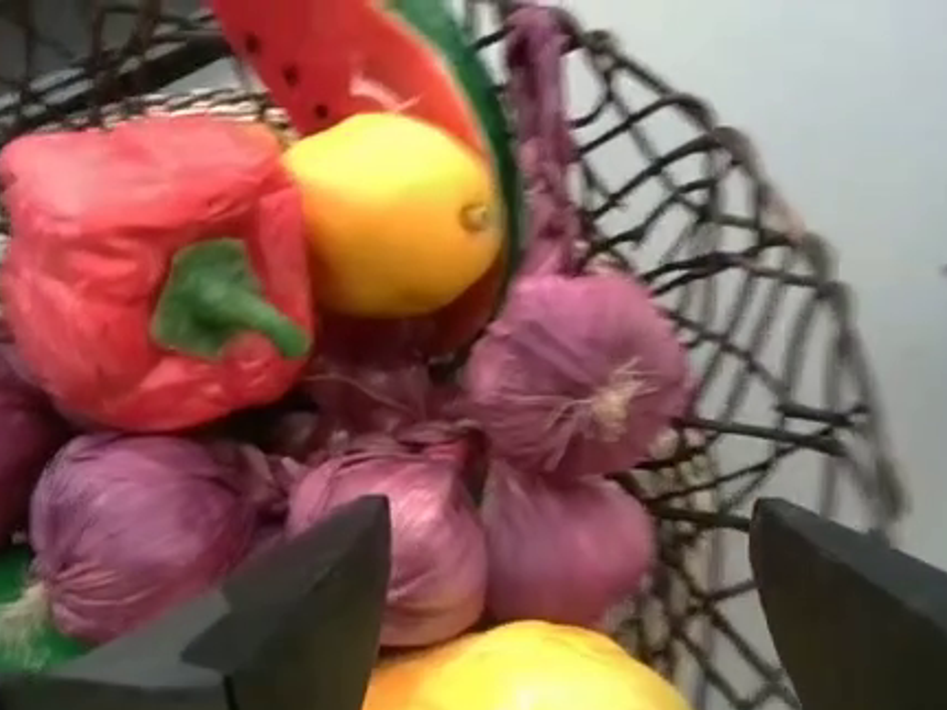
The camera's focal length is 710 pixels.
1. In a horizontally mirrored copy of this shot, the red pepper at pixel (154, 273) sits on which side of the yellow fruit at pixel (403, 209), left or right?
right
2. After a horizontal flip of this frame, like a selfie preview, where would the red pepper at pixel (154, 273) appear: left or right?
right
